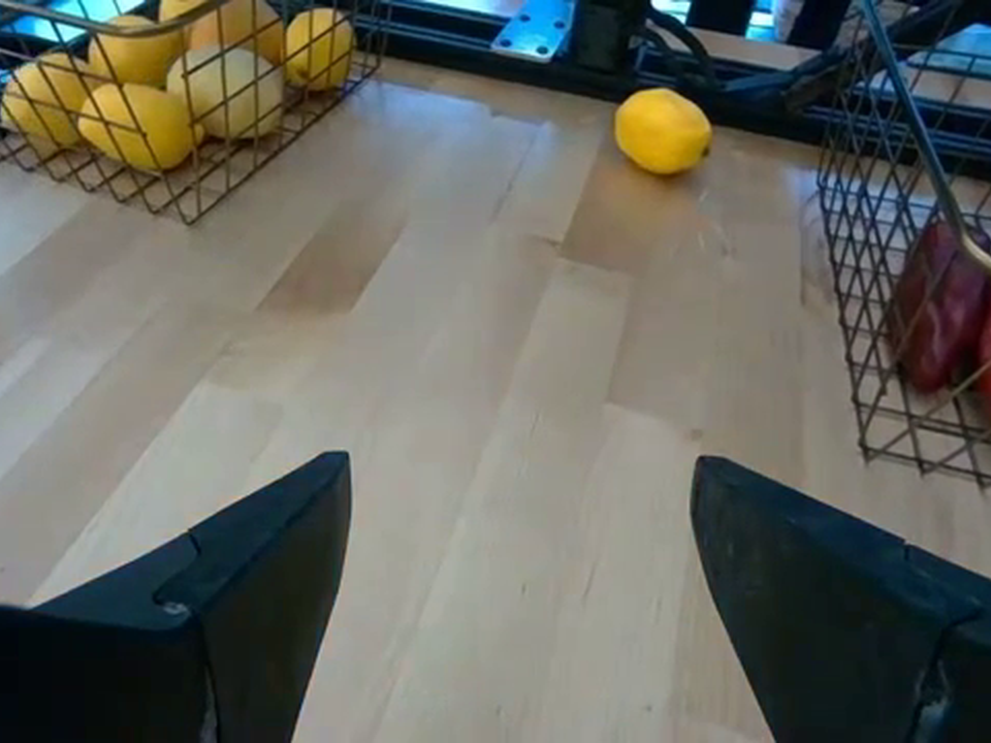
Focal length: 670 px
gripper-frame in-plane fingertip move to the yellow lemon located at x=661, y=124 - right 0.122 metres, then up 0.062 metres
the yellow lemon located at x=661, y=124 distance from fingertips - 0.387 metres
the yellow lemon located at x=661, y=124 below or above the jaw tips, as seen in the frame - above
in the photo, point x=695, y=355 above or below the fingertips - above
